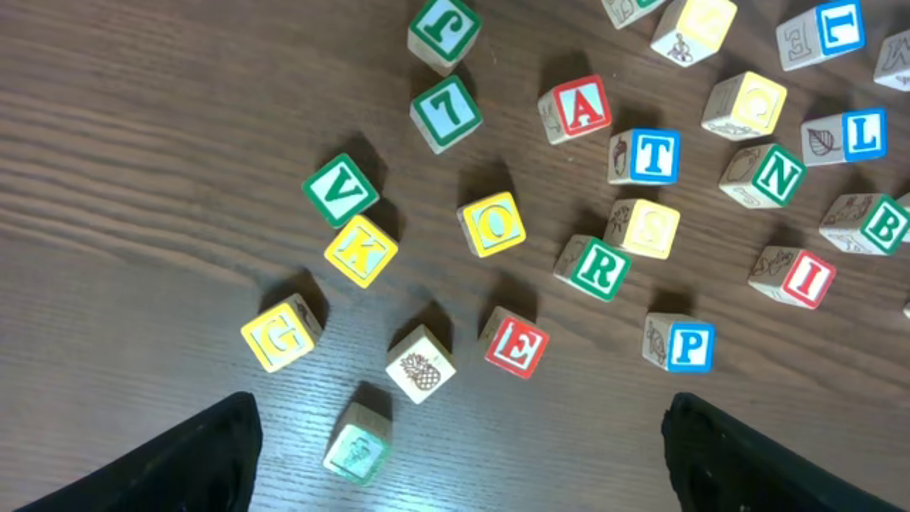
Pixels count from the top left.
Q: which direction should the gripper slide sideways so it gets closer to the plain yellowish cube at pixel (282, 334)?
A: left
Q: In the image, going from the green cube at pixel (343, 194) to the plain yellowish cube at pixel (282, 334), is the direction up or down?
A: down
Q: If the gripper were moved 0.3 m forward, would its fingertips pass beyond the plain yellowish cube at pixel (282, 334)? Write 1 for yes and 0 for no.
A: 1
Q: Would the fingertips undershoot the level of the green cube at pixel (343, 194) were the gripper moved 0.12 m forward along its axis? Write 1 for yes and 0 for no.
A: 1
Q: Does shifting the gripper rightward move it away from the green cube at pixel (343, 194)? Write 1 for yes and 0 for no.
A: 1
